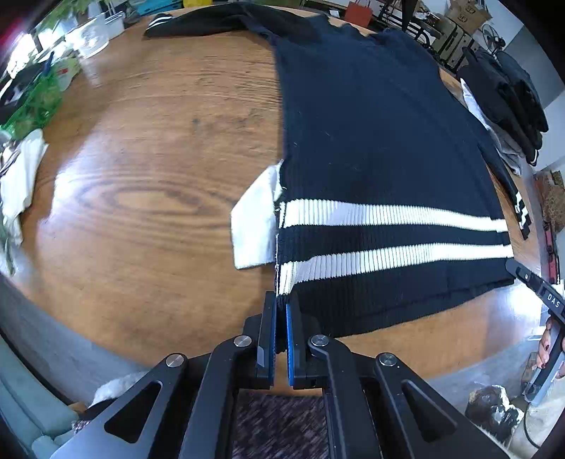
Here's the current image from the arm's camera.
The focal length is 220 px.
Calculate the distance from the surface at (350,90) to the surface at (352,103). Measure in millimeters. 32 mm
What's the distance from my viewpoint to the surface at (352,103) in millimeters? 244 mm
Estimate depth: the surface at (309,109). Measure in millimeters. 229 mm
Does the surface at (409,259) sit beyond the 300 mm mark from the camera? no
If I'm looking through this camera, how far away is the surface at (350,90) in millimeters? 249 mm
Say which is nearer to the lens: the surface at (403,173) or the surface at (368,64). the surface at (403,173)
What's the camera depth reading for the surface at (371,231) in millimeters? 200 mm
How far off is the surface at (309,109) from the surface at (403,173) in millimeters? 141 mm
